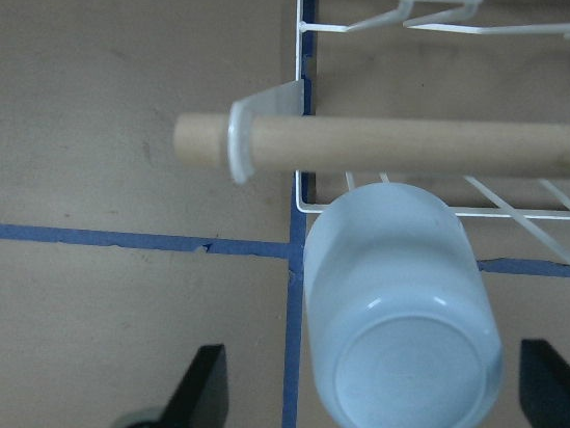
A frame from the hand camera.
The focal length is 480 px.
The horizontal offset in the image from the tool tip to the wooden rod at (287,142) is 2 cm left.
